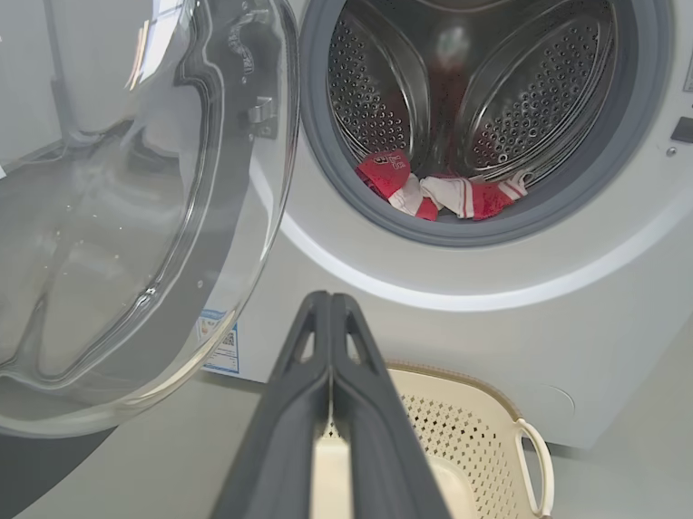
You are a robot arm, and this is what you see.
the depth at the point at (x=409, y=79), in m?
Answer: 0.74 m
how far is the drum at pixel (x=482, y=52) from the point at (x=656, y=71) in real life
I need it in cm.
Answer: 38 cm
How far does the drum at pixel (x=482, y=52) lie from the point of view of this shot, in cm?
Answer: 71 cm
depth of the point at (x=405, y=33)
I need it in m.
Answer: 0.71 m
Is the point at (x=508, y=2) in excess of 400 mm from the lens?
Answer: yes
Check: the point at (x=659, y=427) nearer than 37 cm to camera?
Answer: no
